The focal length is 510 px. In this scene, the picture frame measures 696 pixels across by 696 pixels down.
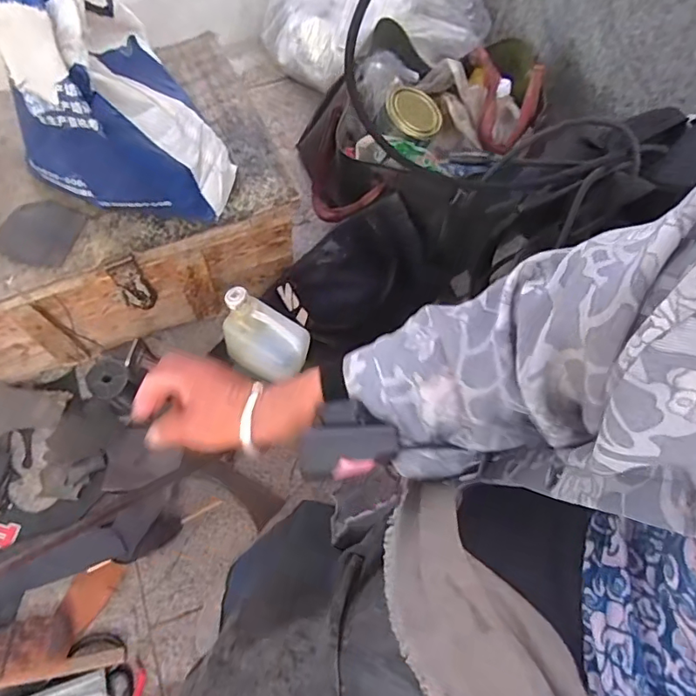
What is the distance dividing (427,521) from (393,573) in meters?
0.04

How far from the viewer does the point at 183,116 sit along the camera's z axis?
536mm

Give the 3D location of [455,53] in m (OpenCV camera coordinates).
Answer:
(0.176, -0.494, 0.858)

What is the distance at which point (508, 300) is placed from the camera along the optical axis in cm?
31.8

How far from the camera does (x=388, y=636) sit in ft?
1.00

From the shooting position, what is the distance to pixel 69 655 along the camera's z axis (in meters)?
0.59

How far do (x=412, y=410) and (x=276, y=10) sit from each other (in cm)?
84.6

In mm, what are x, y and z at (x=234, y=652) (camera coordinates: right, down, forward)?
(-82, 213, 360)

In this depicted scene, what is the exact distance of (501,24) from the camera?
890 millimetres

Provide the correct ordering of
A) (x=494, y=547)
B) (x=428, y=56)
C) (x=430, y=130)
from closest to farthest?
(x=494, y=547)
(x=430, y=130)
(x=428, y=56)

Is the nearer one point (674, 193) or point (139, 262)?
point (674, 193)

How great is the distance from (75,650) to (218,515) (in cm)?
22.2

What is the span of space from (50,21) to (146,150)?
0.427 ft

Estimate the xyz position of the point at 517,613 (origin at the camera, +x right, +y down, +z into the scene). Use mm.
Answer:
(92, 147, 299)

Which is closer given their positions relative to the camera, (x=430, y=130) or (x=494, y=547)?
(x=494, y=547)

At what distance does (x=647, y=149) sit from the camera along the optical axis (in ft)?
1.19

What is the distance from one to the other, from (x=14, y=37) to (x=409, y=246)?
521mm

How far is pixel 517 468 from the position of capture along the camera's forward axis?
37.2 cm

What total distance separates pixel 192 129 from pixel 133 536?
1.672 ft

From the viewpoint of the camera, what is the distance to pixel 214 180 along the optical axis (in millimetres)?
590

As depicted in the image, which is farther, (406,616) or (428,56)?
(428,56)

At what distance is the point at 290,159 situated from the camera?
3.088ft

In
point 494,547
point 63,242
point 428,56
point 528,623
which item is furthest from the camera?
point 428,56
